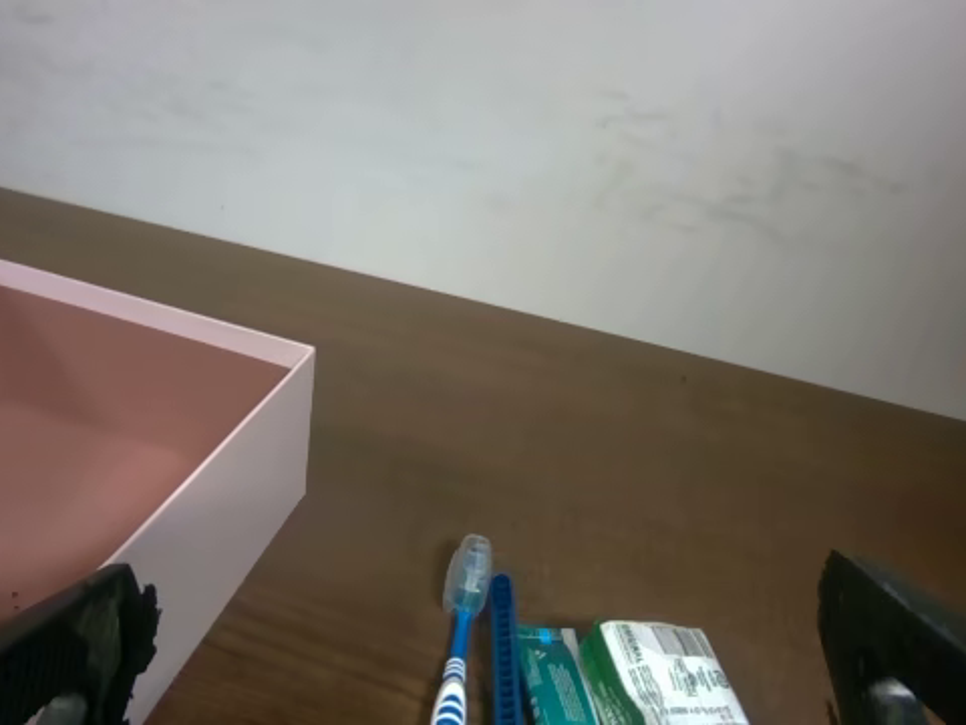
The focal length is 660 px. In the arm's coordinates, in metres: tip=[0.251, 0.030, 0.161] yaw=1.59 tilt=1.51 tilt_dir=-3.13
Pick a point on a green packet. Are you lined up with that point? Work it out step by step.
Green packet: pixel (655, 675)
Spot straight below the gripper: below the image
Offset right in the image ≈ 0.104 m
Offset up in the image ≈ 0.103 m
Image right, in the arm's axes = (cos(yaw), sin(yaw)) = (cos(1.59), sin(1.59)) = (-0.019, 1.000)
Image up, in the arm's axes = (-sin(yaw), cos(yaw)) = (-1.000, -0.019)
Move = offset right × image right + offset up × image up = 0.104 × (-0.019, 1.000) + 0.103 × (-1.000, -0.019) = (-0.105, 0.102) m
New position = tip + move = (0.251, 0.030) + (-0.105, 0.102) = (0.146, 0.132) m
Length of the move = √((-0.105)² + 0.102²) = 0.146 m
Lined up (within 0.02 m)? 0.146 ≥ 0.02, so no
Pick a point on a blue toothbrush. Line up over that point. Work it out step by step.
Blue toothbrush: pixel (463, 625)
Spot straight below the gripper: below the image
Offset right in the image ≈ 0.032 m
Offset up in the image ≈ 0.138 m
Image right, in the arm's axes = (cos(yaw), sin(yaw)) = (cos(1.59), sin(1.59)) = (-0.019, 1.000)
Image up, in the arm's axes = (-sin(yaw), cos(yaw)) = (-1.000, -0.019)
Move = offset right × image right + offset up × image up = 0.032 × (-0.019, 1.000) + 0.138 × (-1.000, -0.019) = (-0.139, 0.029) m
New position = tip + move = (0.251, 0.030) + (-0.139, 0.029) = (0.112, 0.059) m
Length of the move = √((-0.139)² + 0.029²) = 0.142 m
Lined up to begin with (within 0.02 m)? 0.142 ≥ 0.02, so no
